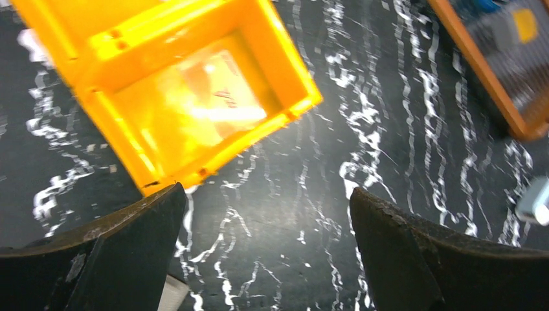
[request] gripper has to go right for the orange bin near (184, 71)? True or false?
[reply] false
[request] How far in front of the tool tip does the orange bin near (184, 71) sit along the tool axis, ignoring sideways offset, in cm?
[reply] Along where the gripper points, the separation between its tips and the orange bin near (184, 71) is 17.2 centimeters.
